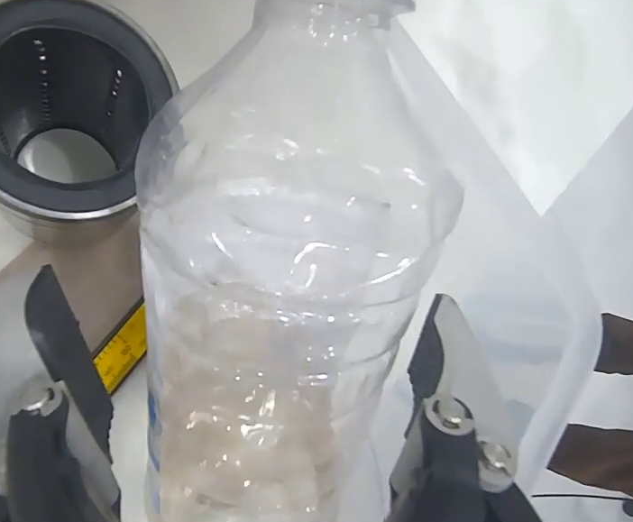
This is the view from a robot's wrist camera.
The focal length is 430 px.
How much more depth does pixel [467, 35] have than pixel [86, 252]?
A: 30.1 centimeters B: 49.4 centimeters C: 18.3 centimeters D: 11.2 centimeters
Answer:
D
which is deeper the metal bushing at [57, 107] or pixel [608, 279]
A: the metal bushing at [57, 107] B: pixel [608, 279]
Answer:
B
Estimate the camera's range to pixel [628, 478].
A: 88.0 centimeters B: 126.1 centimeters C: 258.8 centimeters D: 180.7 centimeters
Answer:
A
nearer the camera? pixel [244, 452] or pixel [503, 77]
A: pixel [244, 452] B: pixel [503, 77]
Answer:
A
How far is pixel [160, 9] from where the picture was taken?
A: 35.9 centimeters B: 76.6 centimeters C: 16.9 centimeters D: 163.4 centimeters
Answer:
C
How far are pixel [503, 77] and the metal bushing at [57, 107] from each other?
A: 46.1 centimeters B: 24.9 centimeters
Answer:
B
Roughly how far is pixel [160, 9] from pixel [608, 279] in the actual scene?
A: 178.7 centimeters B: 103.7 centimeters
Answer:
A
